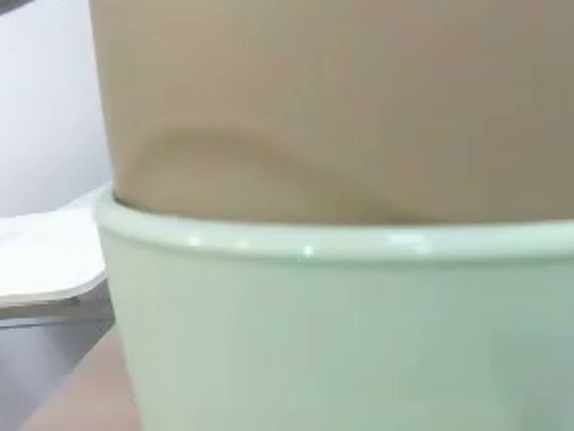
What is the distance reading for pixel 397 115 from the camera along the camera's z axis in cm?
5.7

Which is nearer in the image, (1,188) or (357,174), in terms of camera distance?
(357,174)

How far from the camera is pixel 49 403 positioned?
0.67 m

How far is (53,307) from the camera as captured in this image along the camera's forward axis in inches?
43.36

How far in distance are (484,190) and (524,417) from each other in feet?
0.07

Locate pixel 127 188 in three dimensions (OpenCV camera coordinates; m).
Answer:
(-0.016, -0.003, 0.071)

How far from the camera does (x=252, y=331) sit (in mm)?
61

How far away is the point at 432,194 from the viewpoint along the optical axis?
0.06m

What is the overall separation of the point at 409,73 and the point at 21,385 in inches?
93.01

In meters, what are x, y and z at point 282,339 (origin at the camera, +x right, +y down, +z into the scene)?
(0.000, 0.010, 0.060)

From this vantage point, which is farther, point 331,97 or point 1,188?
point 1,188

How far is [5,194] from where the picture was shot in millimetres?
2303

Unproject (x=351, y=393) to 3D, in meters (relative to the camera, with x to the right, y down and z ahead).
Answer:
(0.005, 0.015, 0.060)

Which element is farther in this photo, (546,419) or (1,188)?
(1,188)

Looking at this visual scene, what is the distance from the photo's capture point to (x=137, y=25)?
0.207 feet

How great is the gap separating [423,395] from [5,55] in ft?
8.35

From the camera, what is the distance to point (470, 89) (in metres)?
0.06

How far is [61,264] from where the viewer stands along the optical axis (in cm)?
121.3
